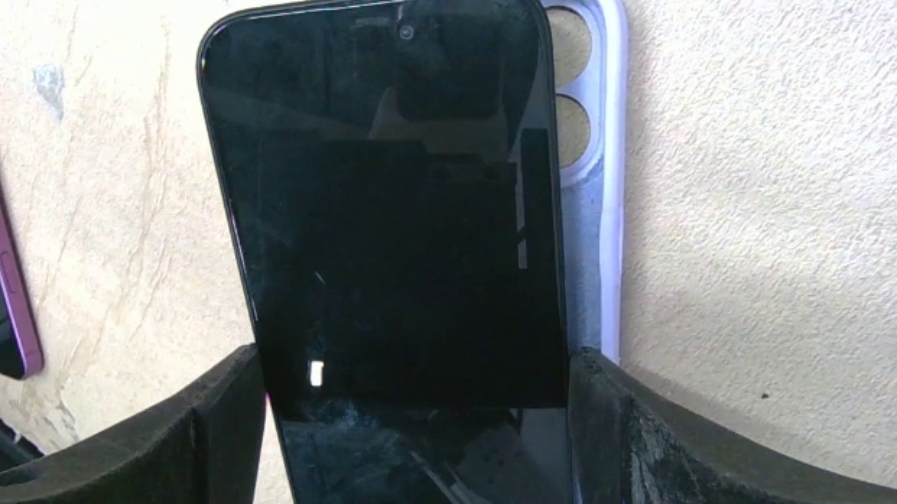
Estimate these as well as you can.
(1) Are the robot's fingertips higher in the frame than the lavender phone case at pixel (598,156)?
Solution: no
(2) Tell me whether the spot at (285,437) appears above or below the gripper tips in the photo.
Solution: below
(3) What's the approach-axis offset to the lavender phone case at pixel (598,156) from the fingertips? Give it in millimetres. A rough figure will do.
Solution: 24mm
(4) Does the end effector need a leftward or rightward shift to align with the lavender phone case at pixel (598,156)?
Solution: right
